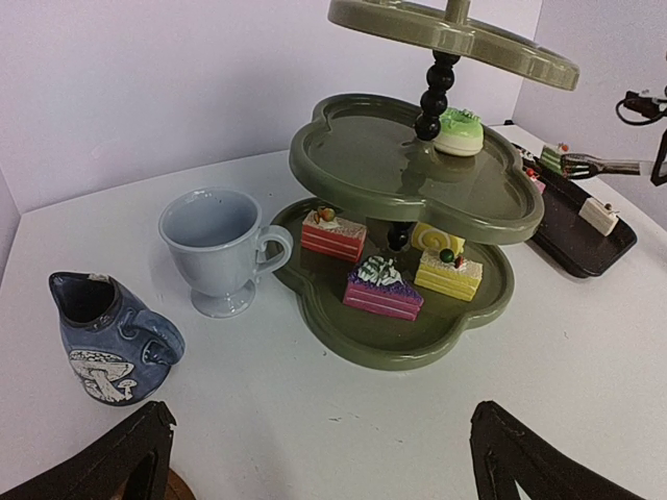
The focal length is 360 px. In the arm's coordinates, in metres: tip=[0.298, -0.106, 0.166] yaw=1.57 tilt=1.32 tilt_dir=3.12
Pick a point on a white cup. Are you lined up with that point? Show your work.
White cup: at (217, 249)
Spot straight below the gripper: below the image
Gap right in the image ≈ -0.073 m
Gap up in the image ≈ 0.154 m
Image right, in the arm's axes = (cos(yaw), sin(yaw)) = (cos(1.57), sin(1.57)) = (0.001, 1.000)
Image up, in the arm's axes = (-sin(yaw), cos(yaw)) = (-1.000, 0.001)
Move = gap right × image right + gap up × image up = -0.073 × (0.001, 1.000) + 0.154 × (-1.000, 0.001) = (-0.154, -0.073) m
Goal = tip + move = (0.298, -0.106) + (-0.154, -0.073) = (0.144, -0.179) m
Length of the move = √((-0.154)² + (-0.073)²) = 0.170 m
Lined up (within 0.02 m)? 0.170 ≥ 0.02, so no
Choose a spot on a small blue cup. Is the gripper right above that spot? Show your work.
Small blue cup: at (105, 333)
Spot straight below the gripper: below the image
Gap right in the image ≈ -0.143 m
Gap up in the image ≈ 0.083 m
Image right, in the arm's axes = (cos(yaw), sin(yaw)) = (cos(1.57), sin(1.57)) = (0.001, 1.000)
Image up, in the arm's axes = (-sin(yaw), cos(yaw)) = (-1.000, 0.001)
Move = gap right × image right + gap up × image up = -0.143 × (0.001, 1.000) + 0.083 × (-1.000, 0.001) = (-0.083, -0.143) m
Goal = tip + move = (0.298, -0.106) + (-0.083, -0.143) = (0.215, -0.249) m
Length of the move = √((-0.083)² + (-0.143)²) = 0.165 m
Lined up (within 0.02 m)? 0.165 ≥ 0.02, so no
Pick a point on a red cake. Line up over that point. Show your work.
Red cake: at (334, 234)
Spot straight below the gripper: below the image
Gap right in the image ≈ 0.020 m
Gap up in the image ≈ 0.252 m
Image right, in the arm's axes = (cos(yaw), sin(yaw)) = (cos(1.57), sin(1.57)) = (0.001, 1.000)
Image up, in the arm's axes = (-sin(yaw), cos(yaw)) = (-1.000, 0.001)
Move = gap right × image right + gap up × image up = 0.020 × (0.001, 1.000) + 0.252 × (-1.000, 0.001) = (-0.252, 0.020) m
Goal = tip + move = (0.298, -0.106) + (-0.252, 0.020) = (0.046, -0.086) m
Length of the move = √((-0.252)² + 0.020²) = 0.253 m
Lined up to begin with (within 0.02 m)? 0.253 ≥ 0.02, so no
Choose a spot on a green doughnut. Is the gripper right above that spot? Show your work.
Green doughnut: at (459, 131)
Spot straight below the gripper: below the image
Gap right in the image ≈ 0.123 m
Gap up in the image ≈ 0.253 m
Image right, in the arm's axes = (cos(yaw), sin(yaw)) = (cos(1.57), sin(1.57)) = (0.001, 1.000)
Image up, in the arm's axes = (-sin(yaw), cos(yaw)) = (-1.000, 0.001)
Move = gap right × image right + gap up × image up = 0.123 × (0.001, 1.000) + 0.253 × (-1.000, 0.001) = (-0.253, 0.123) m
Goal = tip + move = (0.298, -0.106) + (-0.253, 0.123) = (0.045, 0.017) m
Length of the move = √((-0.253)² + 0.123²) = 0.281 m
Lined up (within 0.02 m)? 0.281 ≥ 0.02, so no
